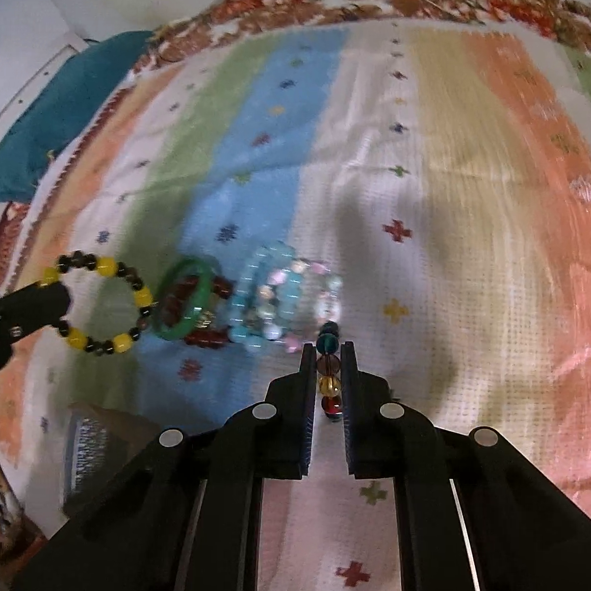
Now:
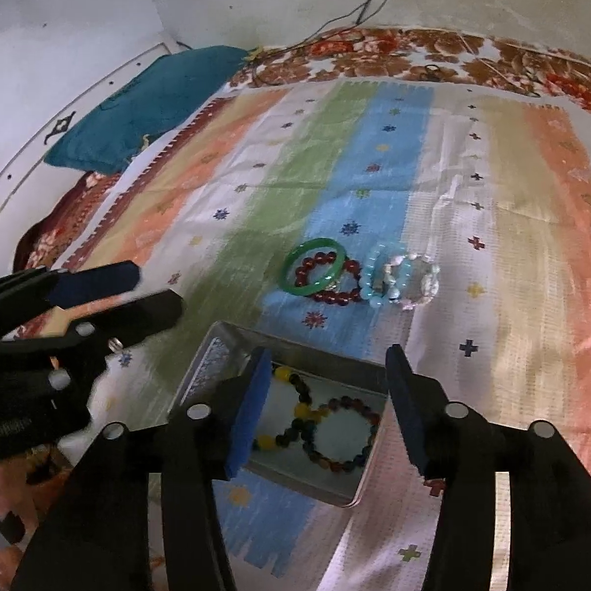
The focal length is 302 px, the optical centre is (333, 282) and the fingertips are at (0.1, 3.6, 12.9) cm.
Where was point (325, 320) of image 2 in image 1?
[201, 370]
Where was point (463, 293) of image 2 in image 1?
[378, 317]
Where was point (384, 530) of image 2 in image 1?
out of view
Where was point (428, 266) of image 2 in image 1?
[323, 279]
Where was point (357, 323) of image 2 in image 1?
[236, 374]
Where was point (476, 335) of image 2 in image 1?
[399, 383]
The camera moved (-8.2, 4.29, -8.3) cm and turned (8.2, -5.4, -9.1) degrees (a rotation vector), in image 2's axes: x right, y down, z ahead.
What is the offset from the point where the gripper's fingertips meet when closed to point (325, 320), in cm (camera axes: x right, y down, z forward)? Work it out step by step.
In image 1: (201, 370)
Lens distortion: too large to triangulate
Estimated depth ≈ 28.0 cm
Right of the camera = (x − centre x) × depth ÷ focal length = (325 − 333) × 28.0 ÷ 302 = -0.7 cm
Down from the camera = (y − centre y) × depth ÷ focal length = (320 − 282) × 28.0 ÷ 302 = 3.5 cm
From the fingertips = (right, down, depth) − fingertips = (-0.7, 3.5, 28.0) − (0.1, 3.6, 12.9) = (-0.8, -0.1, 15.1) cm
Between the fingers? no
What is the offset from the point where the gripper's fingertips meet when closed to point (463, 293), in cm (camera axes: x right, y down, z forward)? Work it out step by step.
In image 1: (378, 317)
Lens distortion: small
Corrected for the turn = (378, 317) rotated by (-8.2, 5.4, 9.1) degrees = (399, 372)
Shift in y = 372 − 293 = 79 px
Pixels from centre = 372 − 282 = 90 px
Depth = (focal length × move down − pixels from centre × move ahead) ÷ shift = (302 × 4.29 − 90 × (-8.3)) ÷ 79 = (1295.58 − (-747)) ÷ 79 = 2042.58 ÷ 79 = 25.9 cm
Right of the camera ≈ 12.0 cm
Down from the camera ≈ 1.0 cm
From the fingertips = (right, down, depth) − fingertips = (12.0, 1.0, 25.9) − (0.1, 3.6, 12.9) = (11.9, -2.6, 13.0) cm
Between the fingers? no
